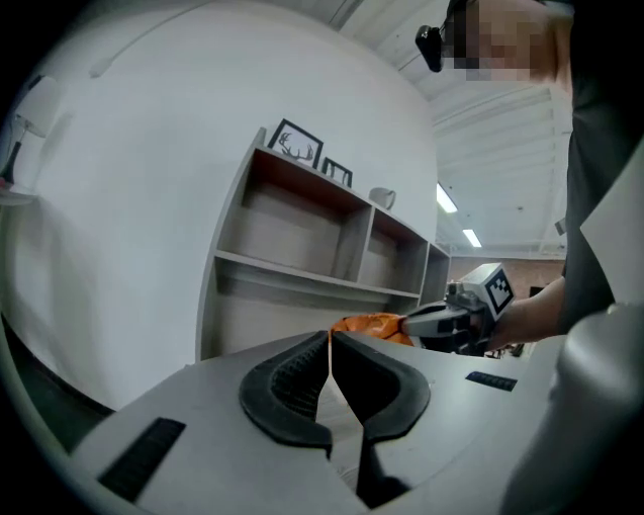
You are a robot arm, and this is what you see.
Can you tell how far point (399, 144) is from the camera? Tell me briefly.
In camera coordinates, point (399, 144) has a depth of 63.2 centimeters.
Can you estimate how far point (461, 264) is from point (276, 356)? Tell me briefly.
Point (276, 356) and point (461, 264) sit about 554.4 centimeters from each other.
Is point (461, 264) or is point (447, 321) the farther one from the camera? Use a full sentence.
Of the pair point (461, 264) and point (447, 321), the one farther out is point (461, 264).
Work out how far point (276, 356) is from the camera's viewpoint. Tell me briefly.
The distance from the camera to point (276, 356) is 6.7 centimeters.
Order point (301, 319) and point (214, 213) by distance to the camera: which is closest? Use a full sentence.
In this photo, of point (301, 319) and point (214, 213), the one closer to the camera is point (214, 213).
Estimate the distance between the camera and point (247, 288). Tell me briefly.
Point (247, 288) has a depth from the camera of 36.4 centimeters.
